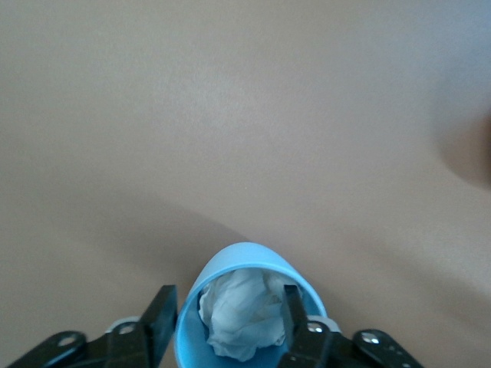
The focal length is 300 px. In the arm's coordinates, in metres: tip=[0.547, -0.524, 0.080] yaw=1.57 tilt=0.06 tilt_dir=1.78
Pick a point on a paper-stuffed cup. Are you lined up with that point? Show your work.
Paper-stuffed cup: at (246, 310)
Going straight down, the gripper lands at: (229, 286)
Offset right in the picture ≈ 0.011 m
Offset up in the picture ≈ -0.016 m
Picture right, in the arm's axes = (cos(yaw), sin(yaw)) = (cos(1.57), sin(1.57)) = (0.001, 1.000)
Picture up, in the arm's axes = (-sin(yaw), cos(yaw)) = (-1.000, 0.001)
Move = offset right · picture right + offset up · picture up = 0.011 · (0.001, 1.000) + (-0.016) · (-1.000, 0.001) = (0.016, 0.011) m
New position = tip + move = (0.547, -0.524) + (0.016, 0.011) = (0.563, -0.513) m
Length of the move = √(0.016² + 0.011²) = 0.019 m
Lined up (within 0.02 m)? 0.019 < 0.02, so yes
